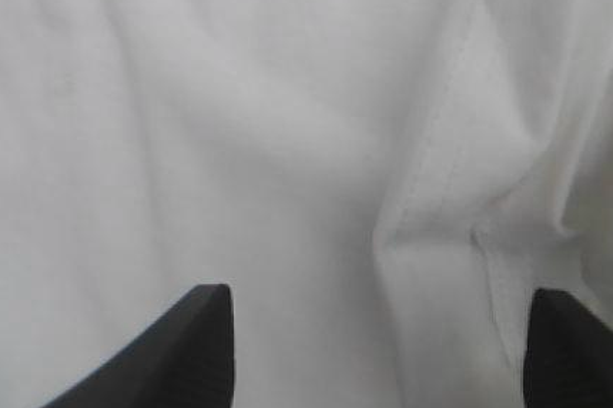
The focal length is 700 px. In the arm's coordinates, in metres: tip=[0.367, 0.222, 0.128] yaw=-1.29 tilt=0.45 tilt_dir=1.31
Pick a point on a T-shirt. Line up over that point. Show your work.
T-shirt: at (388, 89)
Going straight down, the gripper lands at: (437, 280)
Gap right in the picture ~ -0.013 m
Gap up in the picture ~ 0.041 m
Picture right, in the arm's axes = (cos(yaw), sin(yaw)) = (cos(-1.29), sin(-1.29)) = (0.277, -0.961)
Picture up, in the arm's axes = (-sin(yaw), cos(yaw)) = (0.961, 0.277)
Move = gap right * picture right + gap up * picture up = -0.013 * (0.277, -0.961) + 0.041 * (0.961, 0.277) = (0.036, 0.024) m
New position = tip + move = (0.367, 0.222) + (0.036, 0.024) = (0.403, 0.246) m
Length of the move = sqrt(0.036**2 + 0.024**2) = 0.043 m
Lined up to begin with (within 0.02 m)? 0.043 >= 0.02, so no
